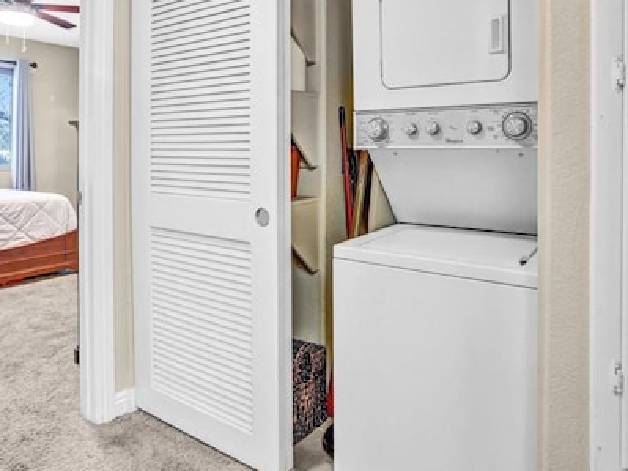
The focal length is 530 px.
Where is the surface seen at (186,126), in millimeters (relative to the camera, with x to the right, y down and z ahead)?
(-515, -438, 2081)

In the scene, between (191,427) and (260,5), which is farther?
(191,427)

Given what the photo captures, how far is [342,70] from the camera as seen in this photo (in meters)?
2.26

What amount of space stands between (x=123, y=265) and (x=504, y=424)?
1.65m

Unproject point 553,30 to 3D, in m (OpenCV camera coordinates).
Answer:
(0.55, -0.47, 1.22)

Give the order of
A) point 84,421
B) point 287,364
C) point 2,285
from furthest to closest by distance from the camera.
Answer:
point 2,285 → point 84,421 → point 287,364

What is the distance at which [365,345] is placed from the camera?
5.68 feet

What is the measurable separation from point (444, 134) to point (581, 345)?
729 millimetres

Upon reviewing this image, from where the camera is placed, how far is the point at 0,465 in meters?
1.98

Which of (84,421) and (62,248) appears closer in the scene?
(84,421)

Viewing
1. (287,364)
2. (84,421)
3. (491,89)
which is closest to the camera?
(491,89)

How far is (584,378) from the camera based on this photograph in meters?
1.28

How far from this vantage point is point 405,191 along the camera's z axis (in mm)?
2034

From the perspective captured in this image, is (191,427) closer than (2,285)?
Yes

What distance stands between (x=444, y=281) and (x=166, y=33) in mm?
1488

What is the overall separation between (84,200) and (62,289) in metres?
2.63

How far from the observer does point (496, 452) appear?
151 centimetres

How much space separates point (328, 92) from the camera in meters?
2.18

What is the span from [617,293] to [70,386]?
8.05 ft

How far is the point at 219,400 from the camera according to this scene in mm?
2091

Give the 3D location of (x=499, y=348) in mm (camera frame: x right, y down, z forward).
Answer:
(495, 300, 1475)

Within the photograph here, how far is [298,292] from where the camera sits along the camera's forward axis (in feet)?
7.63

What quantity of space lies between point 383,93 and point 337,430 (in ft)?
3.76
